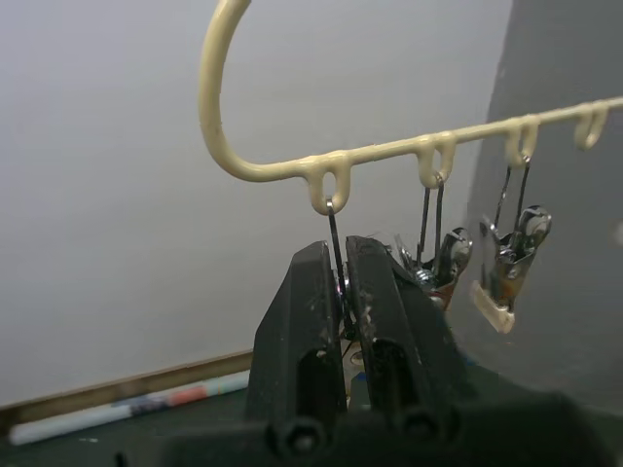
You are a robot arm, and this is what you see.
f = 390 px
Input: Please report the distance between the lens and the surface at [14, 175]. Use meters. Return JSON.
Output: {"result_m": 0.626}
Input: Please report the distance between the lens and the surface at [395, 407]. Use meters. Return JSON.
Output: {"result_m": 0.065}
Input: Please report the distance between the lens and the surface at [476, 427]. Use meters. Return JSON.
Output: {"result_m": 0.053}
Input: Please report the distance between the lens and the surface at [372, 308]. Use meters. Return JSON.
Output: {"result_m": 0.072}
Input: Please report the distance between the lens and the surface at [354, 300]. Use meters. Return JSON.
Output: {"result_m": 0.077}
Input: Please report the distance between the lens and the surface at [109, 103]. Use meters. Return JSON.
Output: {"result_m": 0.622}
